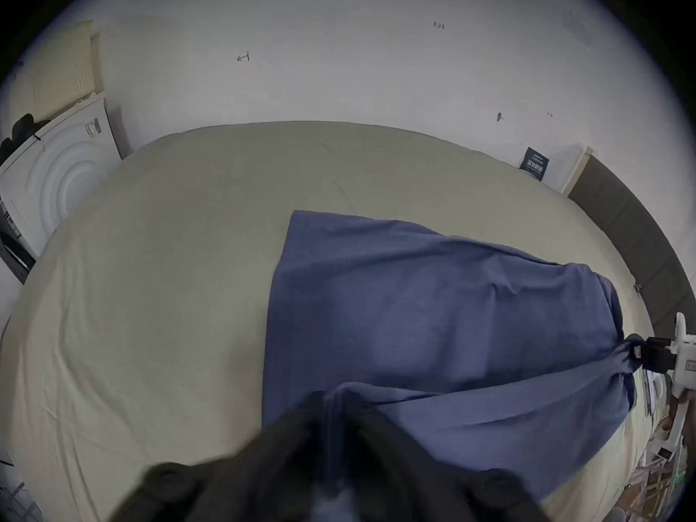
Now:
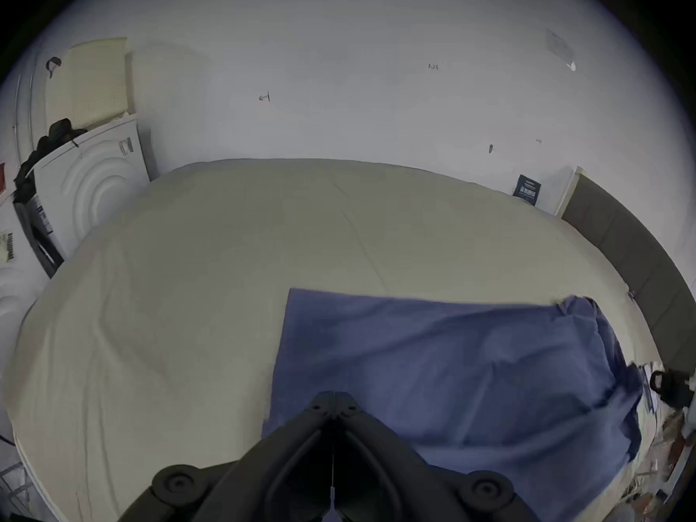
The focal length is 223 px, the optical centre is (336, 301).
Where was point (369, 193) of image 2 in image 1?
[364, 157]
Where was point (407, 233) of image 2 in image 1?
[414, 207]
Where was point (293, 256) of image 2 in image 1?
[268, 241]
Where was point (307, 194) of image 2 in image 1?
[290, 159]
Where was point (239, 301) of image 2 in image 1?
[197, 311]
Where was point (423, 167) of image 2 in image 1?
[423, 131]
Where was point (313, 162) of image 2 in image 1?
[299, 124]
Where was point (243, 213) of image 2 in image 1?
[211, 187]
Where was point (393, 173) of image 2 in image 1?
[390, 136]
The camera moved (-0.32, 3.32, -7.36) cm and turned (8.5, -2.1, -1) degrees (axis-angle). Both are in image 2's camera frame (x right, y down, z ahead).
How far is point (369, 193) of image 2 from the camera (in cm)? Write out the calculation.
Same point in image 1: (364, 157)
Lens distortion: too large to triangulate
Depth by eye: about 50.1 cm
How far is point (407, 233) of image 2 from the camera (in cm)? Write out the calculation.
Same point in image 1: (414, 207)
Lens distortion: too large to triangulate
Depth by eye: about 37.8 cm
